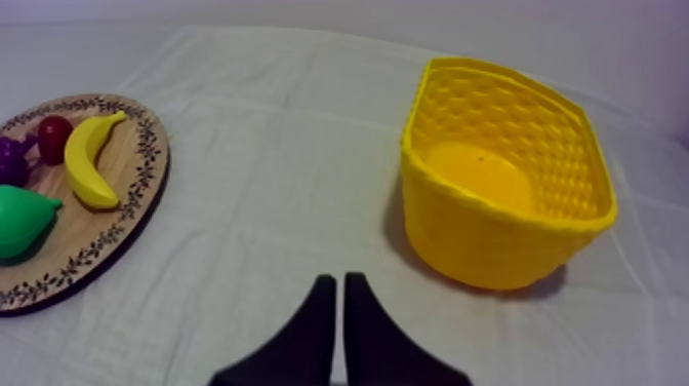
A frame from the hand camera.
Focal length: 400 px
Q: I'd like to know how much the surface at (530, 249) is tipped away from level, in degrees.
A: approx. 84°
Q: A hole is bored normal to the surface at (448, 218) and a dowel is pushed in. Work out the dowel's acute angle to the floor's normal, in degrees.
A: approx. 82°
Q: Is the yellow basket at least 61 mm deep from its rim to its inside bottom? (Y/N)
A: Y
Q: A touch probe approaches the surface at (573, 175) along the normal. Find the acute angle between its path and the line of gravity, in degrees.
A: approx. 76°
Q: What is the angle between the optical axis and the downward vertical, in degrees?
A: approx. 44°
